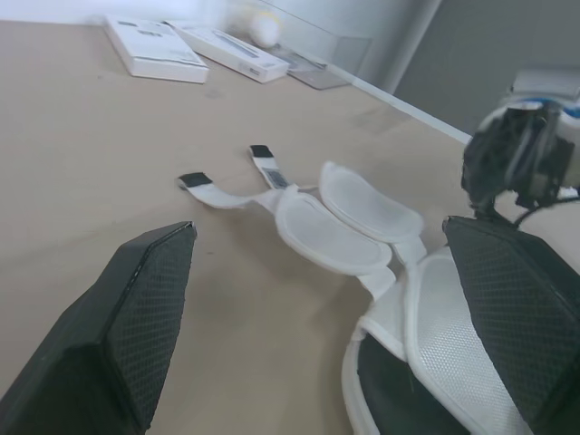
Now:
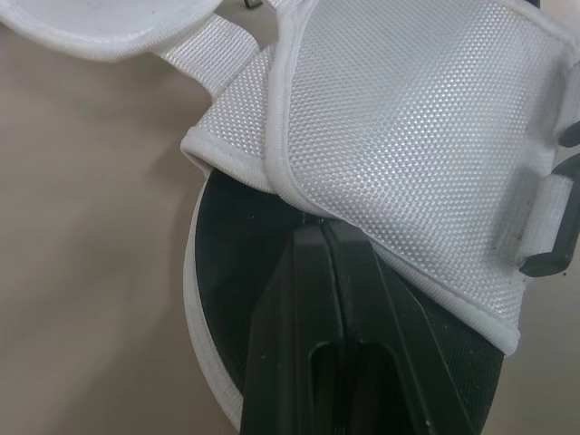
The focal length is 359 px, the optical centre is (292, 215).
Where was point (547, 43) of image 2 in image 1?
hidden
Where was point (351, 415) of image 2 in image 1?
out of view
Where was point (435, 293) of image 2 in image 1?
out of view
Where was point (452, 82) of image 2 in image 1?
hidden
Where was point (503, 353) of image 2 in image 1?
out of view
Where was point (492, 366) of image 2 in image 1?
out of view
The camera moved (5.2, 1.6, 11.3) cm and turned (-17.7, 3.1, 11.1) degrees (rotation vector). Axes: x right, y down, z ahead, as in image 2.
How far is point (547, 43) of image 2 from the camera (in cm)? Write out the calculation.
Same point in image 1: hidden, so can't triangulate
Depth ≈ 12.0 cm
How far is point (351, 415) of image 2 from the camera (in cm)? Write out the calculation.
Same point in image 1: out of view, so can't triangulate
Depth ≈ 6.0 cm
